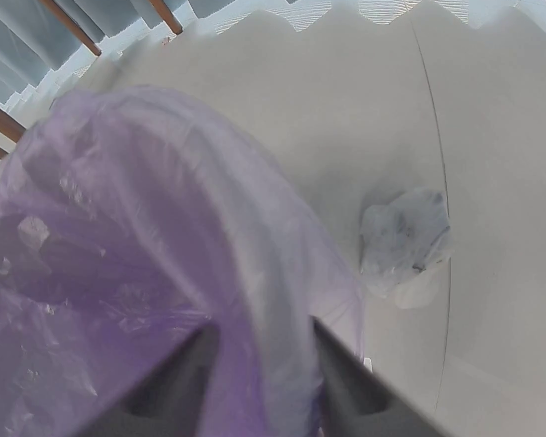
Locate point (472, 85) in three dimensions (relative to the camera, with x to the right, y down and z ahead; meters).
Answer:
(0.297, -0.187, 0.291)

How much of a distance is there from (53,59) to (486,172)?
1150 millimetres

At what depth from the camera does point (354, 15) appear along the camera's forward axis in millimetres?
383

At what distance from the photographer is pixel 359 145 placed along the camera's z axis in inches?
12.42

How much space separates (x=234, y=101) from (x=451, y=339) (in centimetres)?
44.0

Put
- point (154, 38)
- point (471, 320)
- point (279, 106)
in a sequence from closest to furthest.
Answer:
point (471, 320) → point (279, 106) → point (154, 38)

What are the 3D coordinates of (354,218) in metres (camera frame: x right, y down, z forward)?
(0.094, 0.001, 0.294)

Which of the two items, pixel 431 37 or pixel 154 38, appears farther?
pixel 154 38

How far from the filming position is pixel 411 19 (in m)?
0.35

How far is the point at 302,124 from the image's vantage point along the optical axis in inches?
13.61

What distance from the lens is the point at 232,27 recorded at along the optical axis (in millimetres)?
460

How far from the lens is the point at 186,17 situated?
0.51m

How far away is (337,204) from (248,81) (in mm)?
263

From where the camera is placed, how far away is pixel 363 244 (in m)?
0.28

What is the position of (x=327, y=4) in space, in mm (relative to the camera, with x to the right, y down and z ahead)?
(117, -428, 410)

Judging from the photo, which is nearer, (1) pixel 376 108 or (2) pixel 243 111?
(1) pixel 376 108

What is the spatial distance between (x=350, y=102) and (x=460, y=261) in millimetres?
249

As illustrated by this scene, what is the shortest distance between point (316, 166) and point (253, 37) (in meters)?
0.32

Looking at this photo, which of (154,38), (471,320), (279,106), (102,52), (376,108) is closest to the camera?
(471,320)

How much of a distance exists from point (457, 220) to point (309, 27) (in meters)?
0.41

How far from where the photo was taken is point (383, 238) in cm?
23.8

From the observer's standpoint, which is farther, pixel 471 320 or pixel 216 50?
pixel 216 50

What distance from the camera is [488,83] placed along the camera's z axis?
28.4 cm
